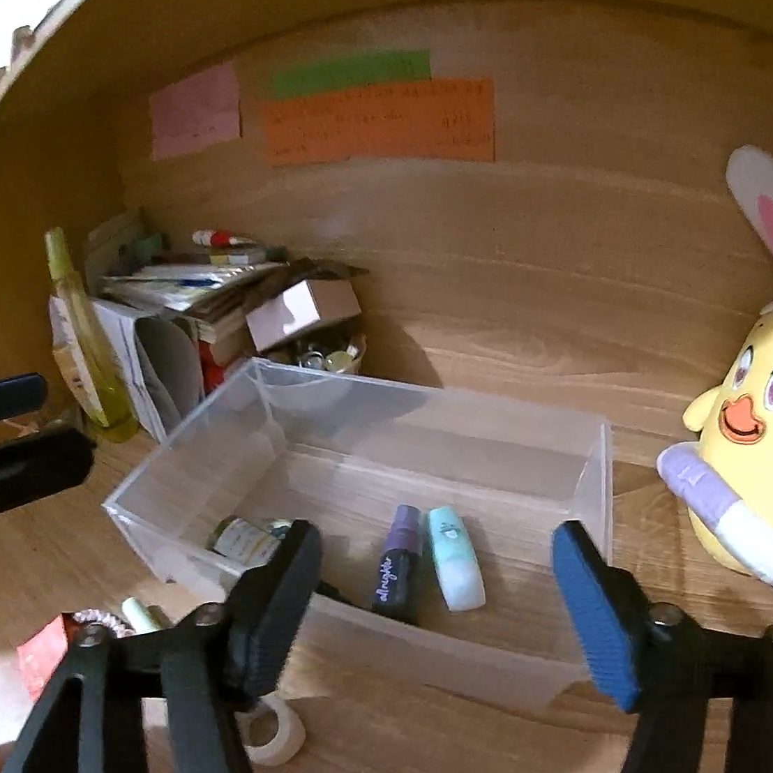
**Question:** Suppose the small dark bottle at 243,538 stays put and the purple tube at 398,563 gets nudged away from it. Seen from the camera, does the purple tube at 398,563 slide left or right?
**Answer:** Right.

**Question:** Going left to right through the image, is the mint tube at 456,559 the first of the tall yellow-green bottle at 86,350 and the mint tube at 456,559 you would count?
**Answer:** No.

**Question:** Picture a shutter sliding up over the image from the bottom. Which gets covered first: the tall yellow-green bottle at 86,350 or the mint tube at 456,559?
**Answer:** The mint tube.

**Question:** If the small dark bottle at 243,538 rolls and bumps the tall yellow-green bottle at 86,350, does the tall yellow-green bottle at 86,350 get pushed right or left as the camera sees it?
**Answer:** Left.

